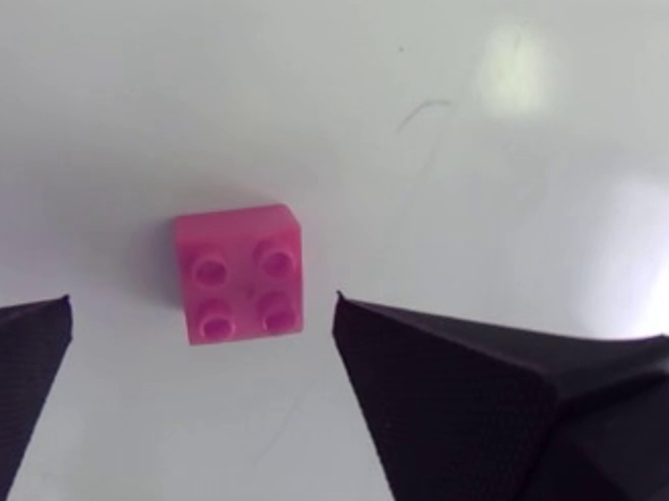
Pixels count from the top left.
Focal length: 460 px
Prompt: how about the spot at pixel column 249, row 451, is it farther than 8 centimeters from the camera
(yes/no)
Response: yes

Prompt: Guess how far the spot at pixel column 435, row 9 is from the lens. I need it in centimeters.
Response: 12.3

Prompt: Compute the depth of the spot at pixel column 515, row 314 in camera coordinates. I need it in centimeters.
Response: 18.0

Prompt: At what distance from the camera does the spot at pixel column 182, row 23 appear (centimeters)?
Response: 10.3

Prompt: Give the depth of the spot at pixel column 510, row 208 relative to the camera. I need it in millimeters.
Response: 159

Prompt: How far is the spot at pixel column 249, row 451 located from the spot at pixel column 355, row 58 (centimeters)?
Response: 14.4

